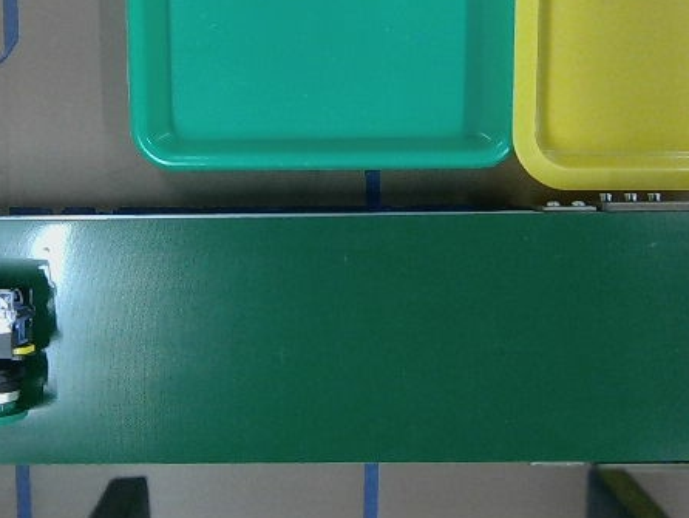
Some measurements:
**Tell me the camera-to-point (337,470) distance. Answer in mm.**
approx. 511 mm

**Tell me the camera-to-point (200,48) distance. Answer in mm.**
approx. 472 mm

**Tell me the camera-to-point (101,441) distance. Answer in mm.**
approx. 432 mm

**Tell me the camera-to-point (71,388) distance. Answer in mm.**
approx. 429 mm

